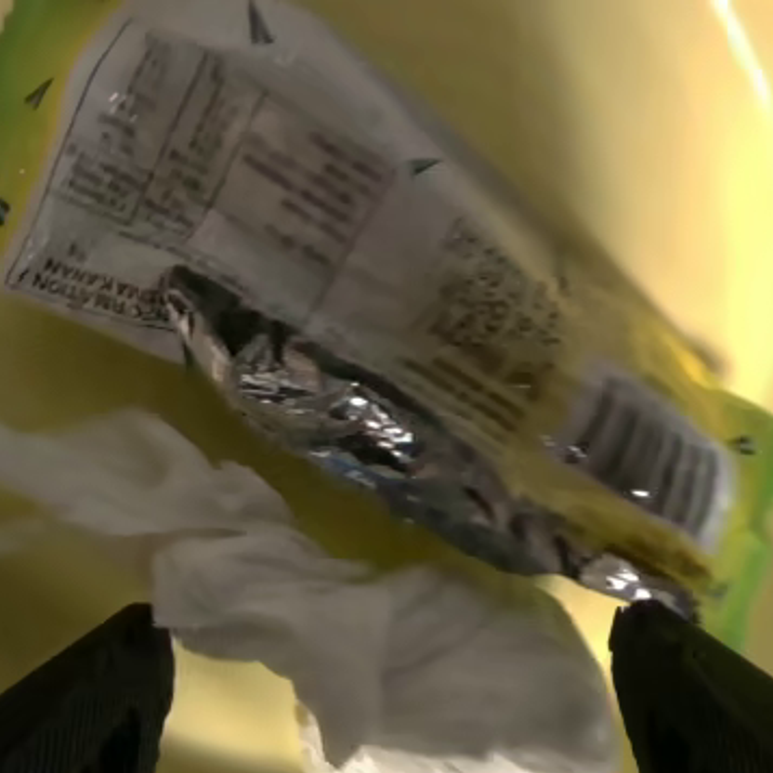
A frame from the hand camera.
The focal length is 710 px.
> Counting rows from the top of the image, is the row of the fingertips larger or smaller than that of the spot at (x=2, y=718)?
smaller
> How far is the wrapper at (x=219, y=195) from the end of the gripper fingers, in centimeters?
6.1
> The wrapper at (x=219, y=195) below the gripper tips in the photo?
no
